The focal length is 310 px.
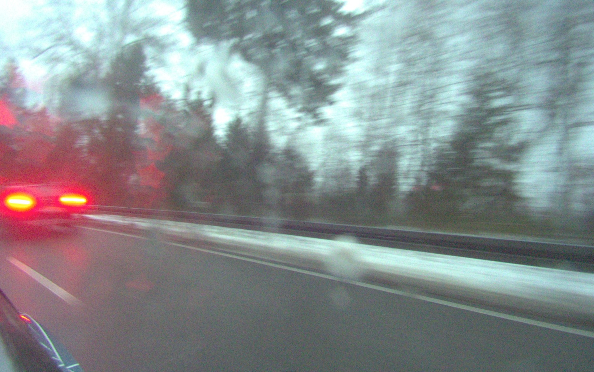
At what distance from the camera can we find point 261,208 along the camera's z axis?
12075 millimetres

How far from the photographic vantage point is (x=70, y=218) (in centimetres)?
800

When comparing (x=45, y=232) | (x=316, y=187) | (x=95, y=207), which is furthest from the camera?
(x=316, y=187)

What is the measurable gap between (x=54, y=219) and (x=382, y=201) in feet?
29.2

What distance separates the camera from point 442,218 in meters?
7.95

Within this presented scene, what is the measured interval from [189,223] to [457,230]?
278 inches

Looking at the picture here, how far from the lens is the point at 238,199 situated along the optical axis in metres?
14.1

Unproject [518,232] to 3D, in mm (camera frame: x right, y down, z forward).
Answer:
(4816, 974, 6574)

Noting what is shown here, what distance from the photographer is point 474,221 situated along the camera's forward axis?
723cm

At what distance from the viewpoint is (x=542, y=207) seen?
759 cm

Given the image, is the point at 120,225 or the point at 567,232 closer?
the point at 567,232

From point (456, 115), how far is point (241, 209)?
8.16 m

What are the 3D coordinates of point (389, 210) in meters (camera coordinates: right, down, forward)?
(2.89, 0.73, 9.13)

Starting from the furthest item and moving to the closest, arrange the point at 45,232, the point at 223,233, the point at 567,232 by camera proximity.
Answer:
the point at 223,233
the point at 45,232
the point at 567,232

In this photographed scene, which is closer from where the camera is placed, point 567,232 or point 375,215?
point 567,232

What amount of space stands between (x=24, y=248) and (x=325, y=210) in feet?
27.4

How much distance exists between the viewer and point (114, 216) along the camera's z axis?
37.6ft

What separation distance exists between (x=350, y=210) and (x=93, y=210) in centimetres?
757

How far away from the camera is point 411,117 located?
10321 mm

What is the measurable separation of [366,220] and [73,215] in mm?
7998

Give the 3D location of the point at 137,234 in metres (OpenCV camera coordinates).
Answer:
(-4.94, 1.52, 9.84)

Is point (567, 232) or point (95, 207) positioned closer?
point (567, 232)

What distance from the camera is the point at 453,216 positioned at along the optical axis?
789 centimetres
